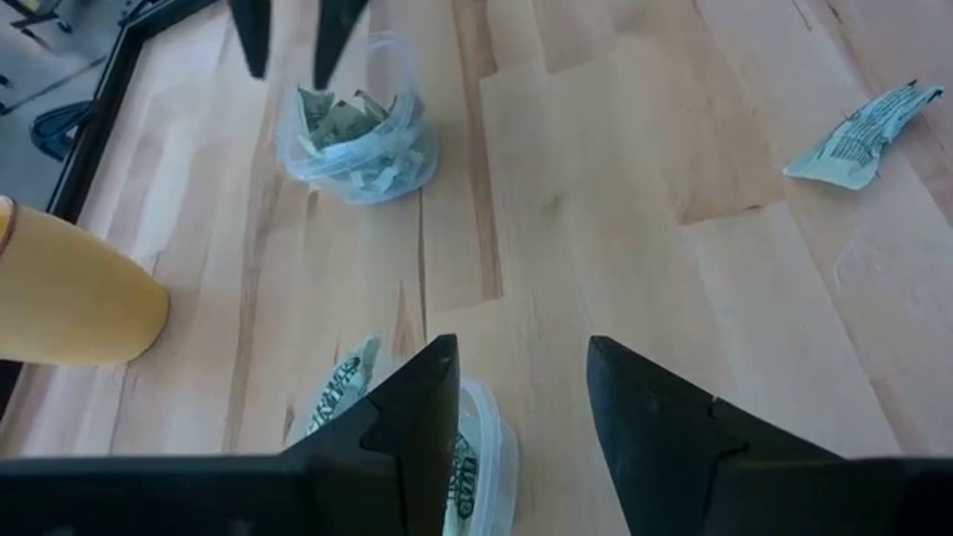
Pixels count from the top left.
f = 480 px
Question: How far would the fingers have to move in a straight line to touch the orange cup?
A: 297mm B: 155mm
Answer: A

Question: Say whether the arm needs to shift left or right to align with the pale green packet seen at (842, 161).
A: left B: right
Answer: B

Question: How much higher or lower than the tool line is the pale green packet seen at (842, 161), as seen by the wrist camera?
A: up by 31mm B: down by 31mm
Answer: A

Question: Quick check: fingertips to the pale green packet seen at (842, 161), along the approach axis, how far?
A: 362mm B: 103mm C: 679mm D: 193mm
Answer: B

